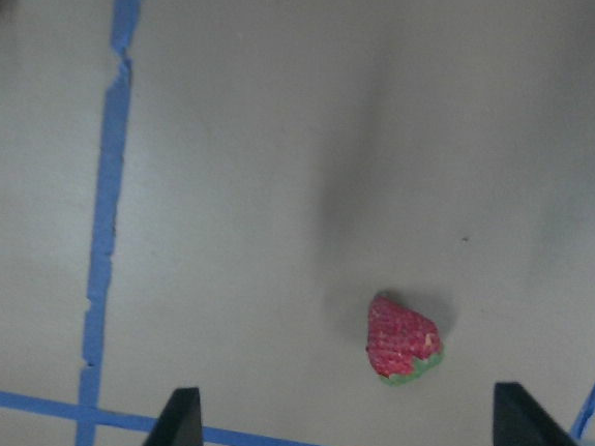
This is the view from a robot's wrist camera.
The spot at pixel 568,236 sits 0.205 m from the camera.
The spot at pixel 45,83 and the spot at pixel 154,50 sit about 0.045 m from each other.
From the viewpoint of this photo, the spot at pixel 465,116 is 0.189 m away.
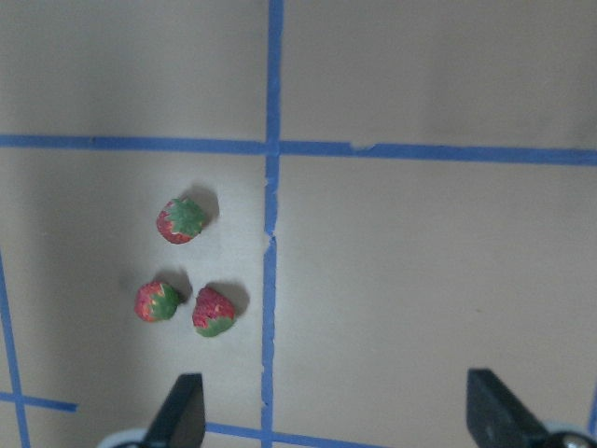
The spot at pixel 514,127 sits 0.274 m from the camera.
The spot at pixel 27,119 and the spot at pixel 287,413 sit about 0.308 m from each other.
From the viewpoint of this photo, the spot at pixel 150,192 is 0.326 m away.
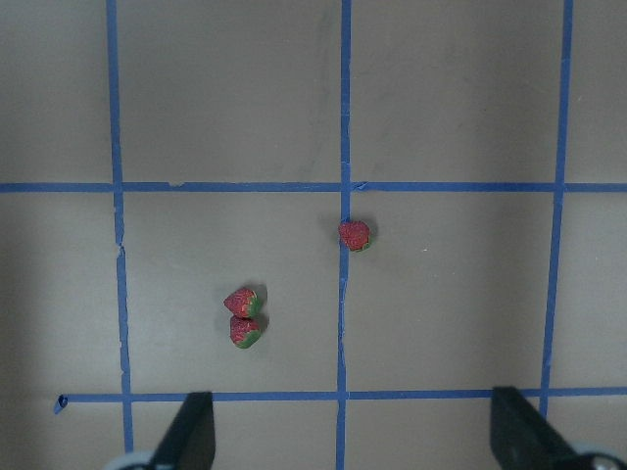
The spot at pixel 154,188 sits 0.488 m from the camera.
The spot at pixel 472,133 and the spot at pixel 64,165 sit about 0.439 m from each other.
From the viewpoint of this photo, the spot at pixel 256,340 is 0.495 m away.
